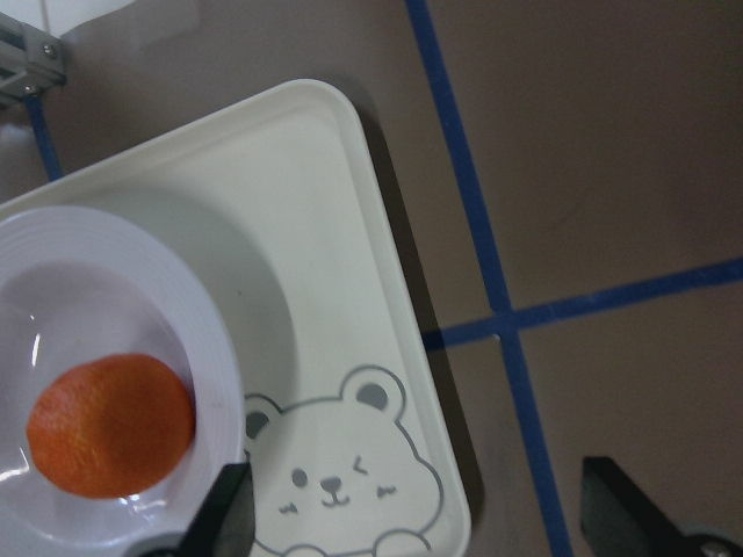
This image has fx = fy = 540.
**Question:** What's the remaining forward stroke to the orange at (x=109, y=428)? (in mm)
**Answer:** about 83 millimeters

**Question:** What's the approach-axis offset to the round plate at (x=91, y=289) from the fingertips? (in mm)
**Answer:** about 146 millimeters

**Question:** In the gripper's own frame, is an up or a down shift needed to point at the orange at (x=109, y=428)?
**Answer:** down

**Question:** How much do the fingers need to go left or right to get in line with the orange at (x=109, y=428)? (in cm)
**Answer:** 13.2 centimeters to the left

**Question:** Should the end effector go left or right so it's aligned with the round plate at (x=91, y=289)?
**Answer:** left

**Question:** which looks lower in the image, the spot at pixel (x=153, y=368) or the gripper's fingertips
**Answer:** the gripper's fingertips

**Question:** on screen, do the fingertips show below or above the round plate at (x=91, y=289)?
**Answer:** below

